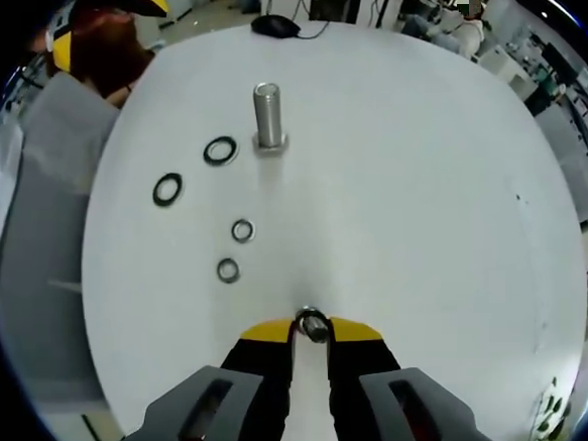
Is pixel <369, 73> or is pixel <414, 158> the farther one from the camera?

Pixel <369, 73>

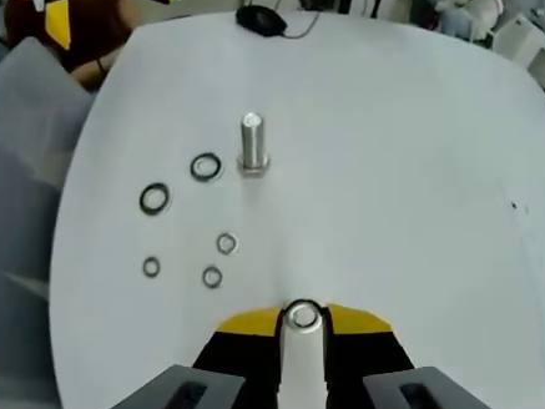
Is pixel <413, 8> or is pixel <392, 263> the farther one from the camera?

Pixel <413, 8>

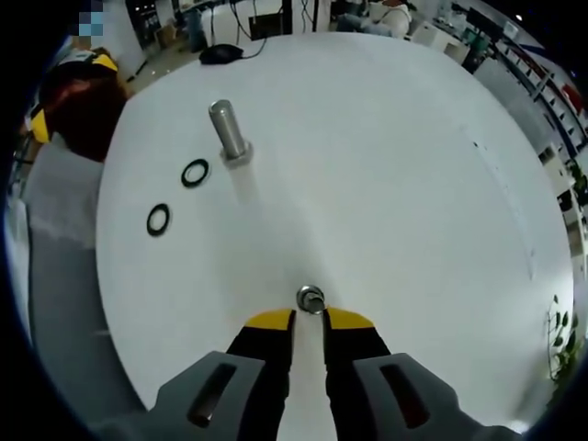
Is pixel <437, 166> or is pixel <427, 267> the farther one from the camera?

Pixel <437, 166>

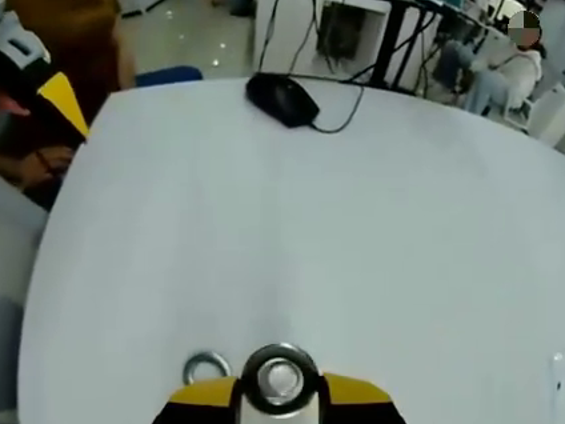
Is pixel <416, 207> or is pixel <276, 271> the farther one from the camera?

Pixel <416, 207>

